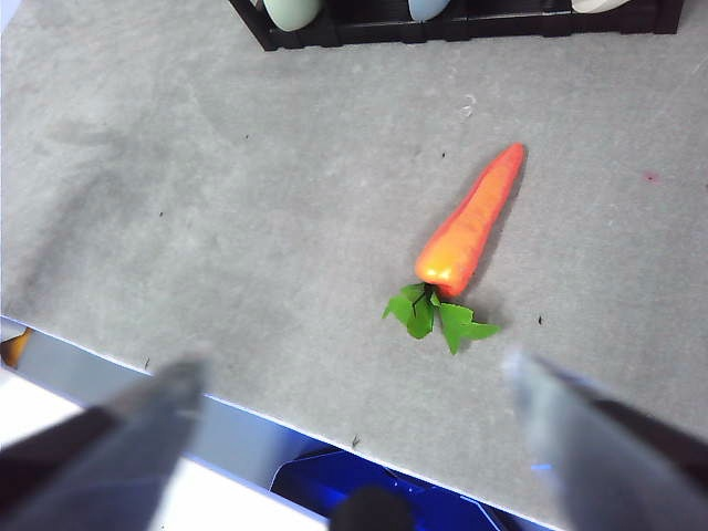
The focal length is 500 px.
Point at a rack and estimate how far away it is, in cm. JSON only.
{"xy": [345, 21], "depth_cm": 50.8}
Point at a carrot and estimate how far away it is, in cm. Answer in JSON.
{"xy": [446, 264], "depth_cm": 36.4}
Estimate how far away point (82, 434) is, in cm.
8.5
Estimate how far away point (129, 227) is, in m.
0.54
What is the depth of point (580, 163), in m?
0.39
